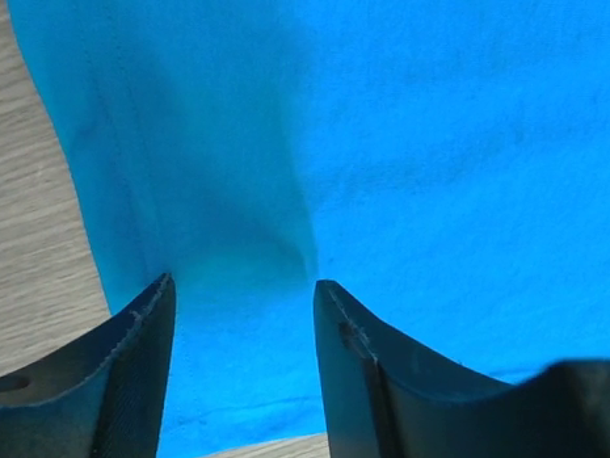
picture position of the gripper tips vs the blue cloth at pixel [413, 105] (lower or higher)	Lower
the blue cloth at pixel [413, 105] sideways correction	Right by 4.6cm
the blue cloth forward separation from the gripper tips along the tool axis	3.2cm
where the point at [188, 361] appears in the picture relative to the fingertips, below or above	Below
